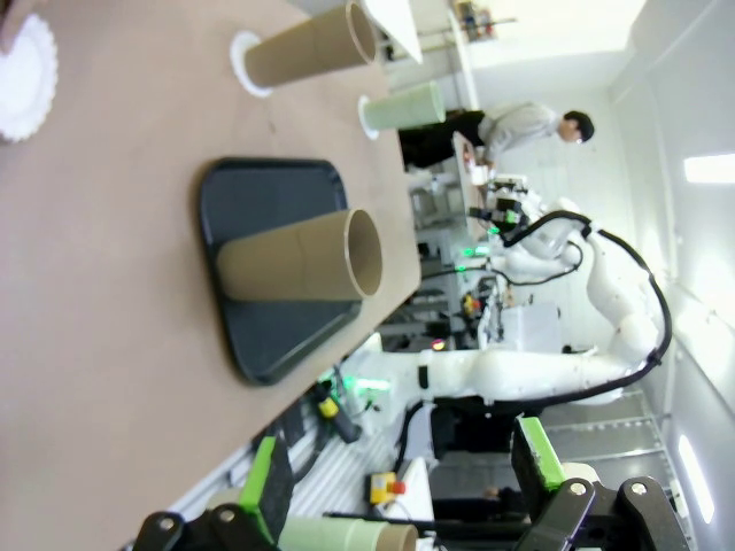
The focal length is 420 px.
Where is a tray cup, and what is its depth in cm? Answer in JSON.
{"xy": [301, 256], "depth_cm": 36.3}
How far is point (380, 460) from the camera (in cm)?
110.9
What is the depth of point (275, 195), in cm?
52.7
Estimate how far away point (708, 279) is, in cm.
277.1
